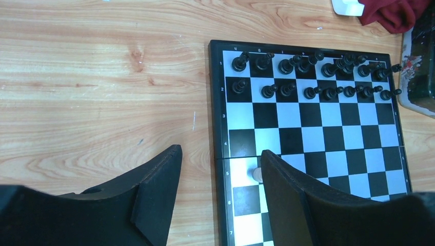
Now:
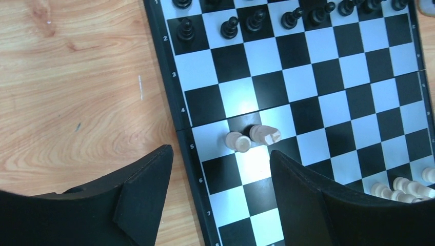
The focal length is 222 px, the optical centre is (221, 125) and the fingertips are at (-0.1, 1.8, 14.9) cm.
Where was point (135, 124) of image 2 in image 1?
[184, 148]
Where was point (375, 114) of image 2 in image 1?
[366, 173]
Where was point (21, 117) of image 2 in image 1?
[101, 126]
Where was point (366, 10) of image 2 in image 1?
[363, 96]
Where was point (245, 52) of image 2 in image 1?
[277, 109]
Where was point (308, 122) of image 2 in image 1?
[316, 170]
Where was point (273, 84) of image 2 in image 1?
[293, 137]
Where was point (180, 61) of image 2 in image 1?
[230, 107]
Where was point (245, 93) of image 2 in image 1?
[272, 139]
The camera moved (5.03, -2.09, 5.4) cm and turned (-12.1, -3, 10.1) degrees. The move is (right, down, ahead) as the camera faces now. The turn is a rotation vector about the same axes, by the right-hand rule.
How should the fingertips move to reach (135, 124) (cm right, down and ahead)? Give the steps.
In image 1: (184, 148)
Lens distortion: small
With the camera's turn undone = (184, 148) rotated by (12.1, 3, -10.1) degrees = (196, 106)
Parallax in x = 196 - 135 = 61 px
Pixels from centre = 196 - 221 = -25 px
Depth = (focal length * move right - pixels from centre * move ahead) / parallax = (222 * 5.03 - (-25) * 5.4) / 61 = (1116.66 - (-135)) / 61 = 1251.66 / 61 = 20.5 cm
Right of the camera = (x - centre x) * depth / focal length = (135 - 221) * 20.5 / 222 = -7.9 cm
Down from the camera = (y - centre y) * depth / focal length = (124 - 125) * 20.5 / 222 = -0.1 cm
From the fingertips = (right, down, depth) - fingertips = (-7.9, -0.1, 20.5) - (-0.1, 1.8, 14.9) = (-7.8, -1.9, 5.6) cm
Between the fingers? no
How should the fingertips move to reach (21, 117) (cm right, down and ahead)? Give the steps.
In image 1: (101, 126)
Lens distortion: small
With the camera's turn undone = (101, 126) rotated by (12.1, 3, -10.1) degrees = (112, 99)
Parallax in x = 112 - 21 = 91 px
Pixels from centre = 112 - 221 = -109 px
Depth = (focal length * move right - pixels from centre * move ahead) / parallax = (222 * 5.03 - (-109) * 5.4) / 91 = (1116.66 - (-588.6)) / 91 = 1705.26 / 91 = 18.7 cm
Right of the camera: about -17.1 cm
Down from the camera: about -0.7 cm
From the fingertips = (right, down, depth) - fingertips = (-17.1, -0.7, 18.7) - (-0.1, 1.8, 14.9) = (-17.0, -2.5, 3.8) cm
Between the fingers? no
